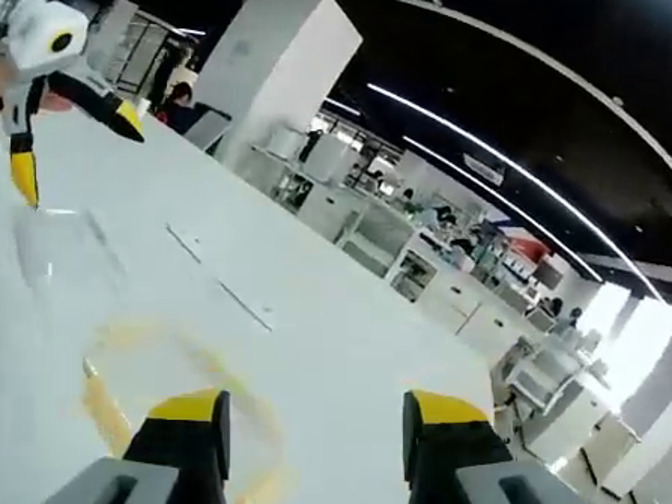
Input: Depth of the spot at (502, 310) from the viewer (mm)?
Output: approximately 2318 mm
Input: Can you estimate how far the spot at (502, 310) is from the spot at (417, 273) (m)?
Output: approximately 0.83 m
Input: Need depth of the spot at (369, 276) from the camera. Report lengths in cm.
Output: approximately 94 cm
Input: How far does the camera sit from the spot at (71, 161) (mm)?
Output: approximately 487 mm
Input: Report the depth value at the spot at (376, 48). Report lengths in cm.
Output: approximately 348 cm
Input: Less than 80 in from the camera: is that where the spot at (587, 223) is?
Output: no
